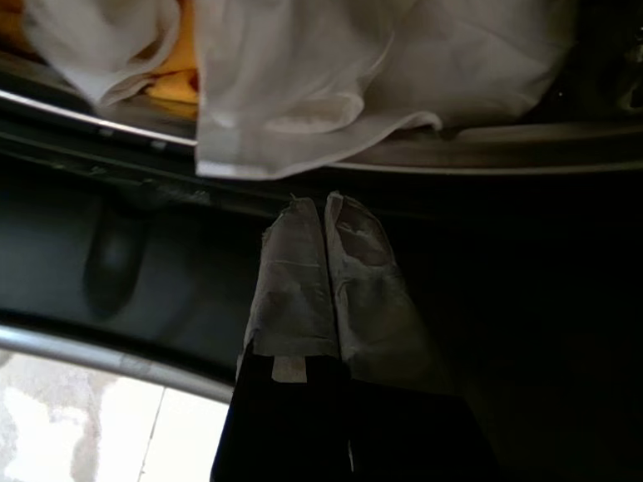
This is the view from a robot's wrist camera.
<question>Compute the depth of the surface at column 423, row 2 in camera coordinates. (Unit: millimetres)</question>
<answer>201 mm.</answer>
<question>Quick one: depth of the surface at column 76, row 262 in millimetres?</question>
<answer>235 mm.</answer>
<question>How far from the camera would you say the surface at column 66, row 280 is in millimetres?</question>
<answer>236 mm.</answer>
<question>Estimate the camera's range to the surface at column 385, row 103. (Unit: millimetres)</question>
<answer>214 mm.</answer>
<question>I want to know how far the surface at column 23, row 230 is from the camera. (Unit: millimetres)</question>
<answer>229 mm.</answer>
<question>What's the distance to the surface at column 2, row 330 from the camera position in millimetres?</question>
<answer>234 mm.</answer>
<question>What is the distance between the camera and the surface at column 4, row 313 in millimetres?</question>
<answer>232 mm.</answer>
